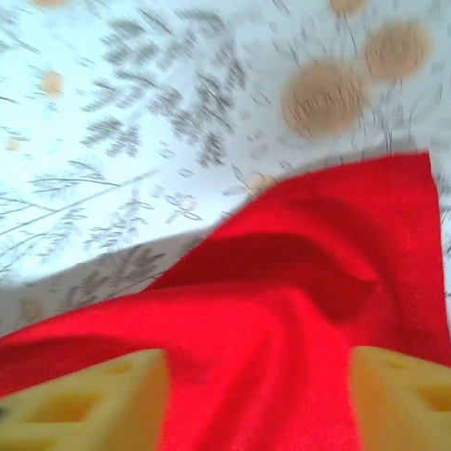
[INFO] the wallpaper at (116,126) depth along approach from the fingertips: 0.14 m.
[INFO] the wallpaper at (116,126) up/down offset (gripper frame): 0.04 m up.
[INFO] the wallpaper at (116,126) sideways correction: 0.08 m to the left.
